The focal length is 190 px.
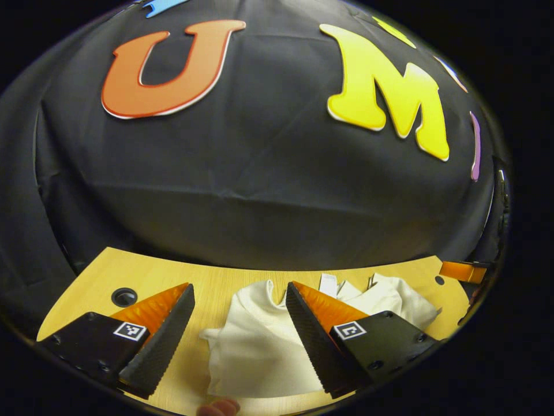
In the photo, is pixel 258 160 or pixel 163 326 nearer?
pixel 163 326

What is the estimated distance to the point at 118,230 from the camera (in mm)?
272

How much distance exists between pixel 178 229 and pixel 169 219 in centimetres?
2.5

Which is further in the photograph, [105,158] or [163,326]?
[105,158]

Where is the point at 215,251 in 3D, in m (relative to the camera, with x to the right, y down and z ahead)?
(-0.112, 0.093, 0.320)

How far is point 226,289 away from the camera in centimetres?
28.5

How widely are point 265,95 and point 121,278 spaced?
429 millimetres

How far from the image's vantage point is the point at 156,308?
3.13 inches

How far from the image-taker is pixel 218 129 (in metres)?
0.237

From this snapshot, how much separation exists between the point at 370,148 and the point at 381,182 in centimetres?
7.4

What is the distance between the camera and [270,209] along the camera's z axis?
0.300m

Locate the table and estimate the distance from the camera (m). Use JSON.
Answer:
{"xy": [216, 282], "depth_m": 0.293}

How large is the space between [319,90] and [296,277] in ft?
1.293

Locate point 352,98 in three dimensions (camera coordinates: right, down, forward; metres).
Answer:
(0.138, -0.205, 0.241)

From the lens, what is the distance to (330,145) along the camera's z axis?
27.2 centimetres

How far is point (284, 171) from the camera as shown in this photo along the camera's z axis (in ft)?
0.914

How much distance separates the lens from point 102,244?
280mm

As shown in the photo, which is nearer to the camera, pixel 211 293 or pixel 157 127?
pixel 157 127

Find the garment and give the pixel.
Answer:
(257, 346)
